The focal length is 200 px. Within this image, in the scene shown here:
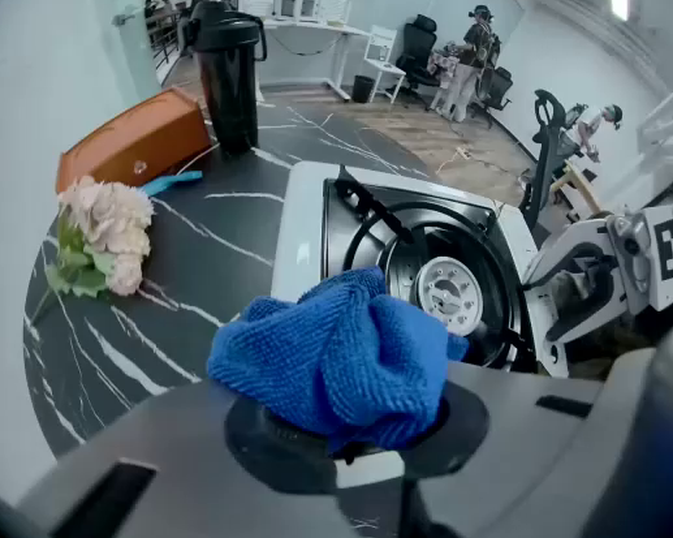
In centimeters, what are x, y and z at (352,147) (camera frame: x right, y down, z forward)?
(2.7, -22.2, 31.9)

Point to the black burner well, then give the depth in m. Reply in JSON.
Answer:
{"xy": [496, 302], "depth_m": 0.153}

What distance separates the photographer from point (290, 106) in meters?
0.35

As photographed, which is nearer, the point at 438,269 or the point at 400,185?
the point at 438,269

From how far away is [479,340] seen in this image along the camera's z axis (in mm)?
136

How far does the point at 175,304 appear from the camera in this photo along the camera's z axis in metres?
0.18

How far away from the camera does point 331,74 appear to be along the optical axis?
163.2cm

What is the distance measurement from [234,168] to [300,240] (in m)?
0.21

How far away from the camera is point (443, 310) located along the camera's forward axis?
0.14 m

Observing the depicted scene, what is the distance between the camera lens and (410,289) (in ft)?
0.47

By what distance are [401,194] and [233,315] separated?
0.20 m

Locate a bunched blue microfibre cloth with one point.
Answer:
(335,360)

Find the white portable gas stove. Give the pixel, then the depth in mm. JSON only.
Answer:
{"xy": [302, 237], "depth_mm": 142}

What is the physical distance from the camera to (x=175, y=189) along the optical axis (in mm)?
226

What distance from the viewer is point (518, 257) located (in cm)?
17.8

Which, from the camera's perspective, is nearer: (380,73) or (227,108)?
(227,108)

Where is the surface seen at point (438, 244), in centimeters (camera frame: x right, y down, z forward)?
(9.0, -2.1, 16.1)

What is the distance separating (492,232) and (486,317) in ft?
0.34

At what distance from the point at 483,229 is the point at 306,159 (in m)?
0.27

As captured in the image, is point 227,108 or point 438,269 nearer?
point 438,269
